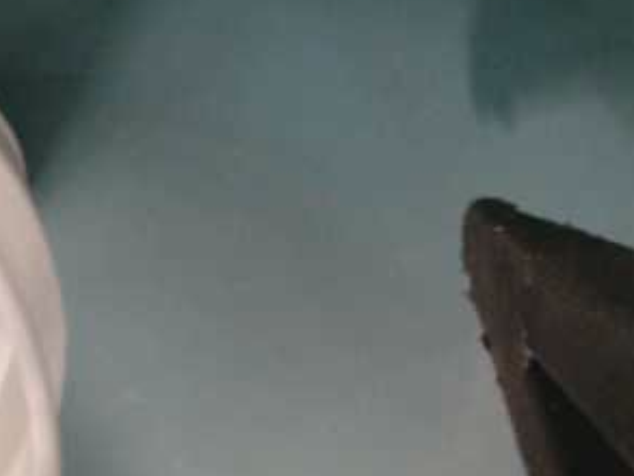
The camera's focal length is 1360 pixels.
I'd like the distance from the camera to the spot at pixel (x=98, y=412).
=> Maybe 20.0 centimeters.
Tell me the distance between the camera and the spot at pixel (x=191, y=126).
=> Close to 18.5 centimeters.
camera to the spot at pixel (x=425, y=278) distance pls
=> I'd say 18.9 centimeters.
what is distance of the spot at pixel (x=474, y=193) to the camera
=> Close to 18.5 centimeters.
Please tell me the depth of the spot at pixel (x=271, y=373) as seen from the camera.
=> Around 19.6 centimeters.
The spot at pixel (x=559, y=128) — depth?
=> It's roughly 18.1 centimeters from the lens.
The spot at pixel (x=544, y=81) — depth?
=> The spot at pixel (x=544, y=81) sits about 18.0 centimeters away.
